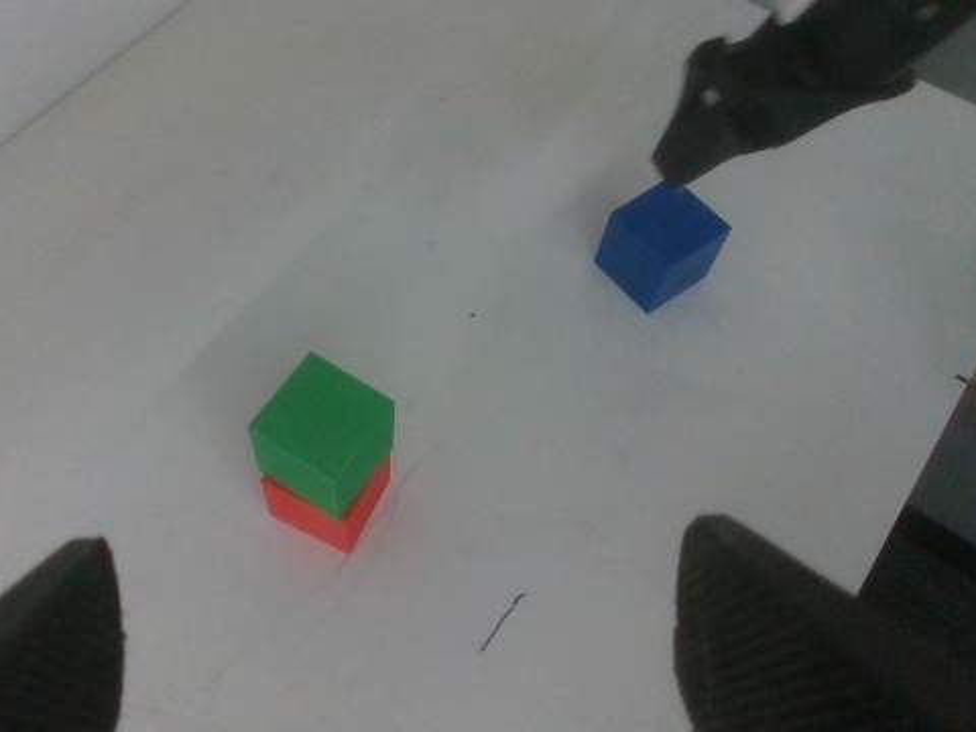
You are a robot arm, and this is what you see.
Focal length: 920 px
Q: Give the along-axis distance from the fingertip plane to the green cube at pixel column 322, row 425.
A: 10.9 in
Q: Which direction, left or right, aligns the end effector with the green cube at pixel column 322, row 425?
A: left
